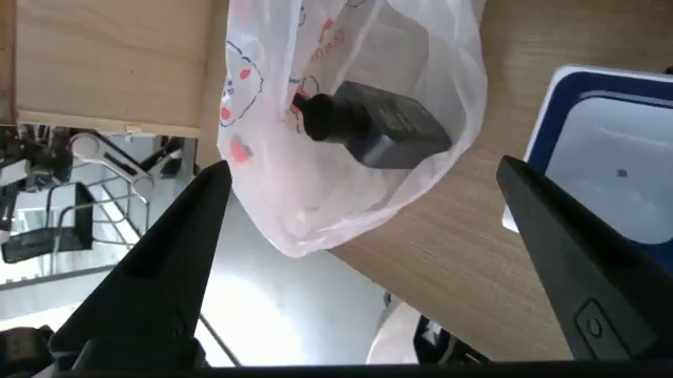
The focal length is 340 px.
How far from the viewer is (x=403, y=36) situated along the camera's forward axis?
0.314 m

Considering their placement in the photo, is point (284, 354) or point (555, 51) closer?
point (555, 51)

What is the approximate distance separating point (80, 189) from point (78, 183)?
0.073 m

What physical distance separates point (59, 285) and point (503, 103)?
9.612ft

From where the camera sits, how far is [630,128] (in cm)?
16.5

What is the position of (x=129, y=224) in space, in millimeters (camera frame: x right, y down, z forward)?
(-1877, 320, 3088)

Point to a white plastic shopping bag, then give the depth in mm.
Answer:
(284, 179), 365 mm

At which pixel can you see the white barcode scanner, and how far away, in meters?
[610, 158], 0.173 meters

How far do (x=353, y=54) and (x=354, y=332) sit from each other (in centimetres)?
124.6

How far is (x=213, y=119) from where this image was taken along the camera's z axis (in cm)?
57.6

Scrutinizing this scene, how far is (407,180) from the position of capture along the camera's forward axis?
264 millimetres

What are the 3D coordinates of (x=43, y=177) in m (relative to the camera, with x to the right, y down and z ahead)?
(-1.086, -0.042, 1.254)

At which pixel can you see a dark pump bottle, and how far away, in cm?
[388,126], 23.2 cm

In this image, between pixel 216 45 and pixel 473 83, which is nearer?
pixel 473 83

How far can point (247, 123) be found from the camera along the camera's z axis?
0.332 metres

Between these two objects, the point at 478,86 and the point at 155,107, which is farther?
the point at 155,107

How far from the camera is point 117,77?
1.714 ft

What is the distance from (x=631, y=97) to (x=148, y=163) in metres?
2.051

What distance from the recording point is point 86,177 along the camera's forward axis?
9.988 ft

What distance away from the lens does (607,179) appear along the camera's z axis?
0.574 ft
